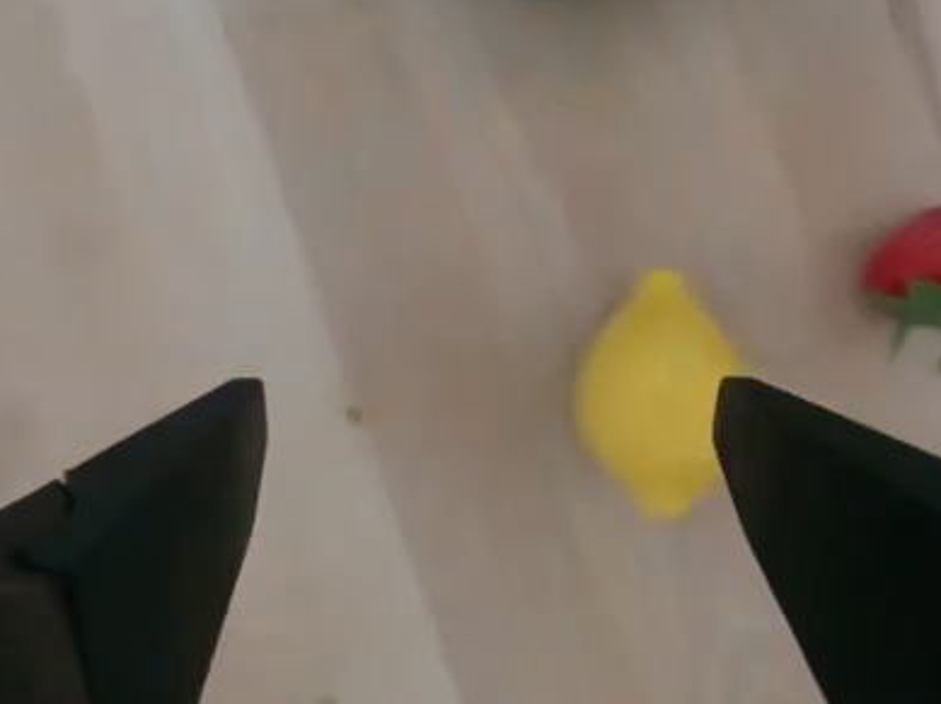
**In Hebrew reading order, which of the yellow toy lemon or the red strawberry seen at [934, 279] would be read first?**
the red strawberry

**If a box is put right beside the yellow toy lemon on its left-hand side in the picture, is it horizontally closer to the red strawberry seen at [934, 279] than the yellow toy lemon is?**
no

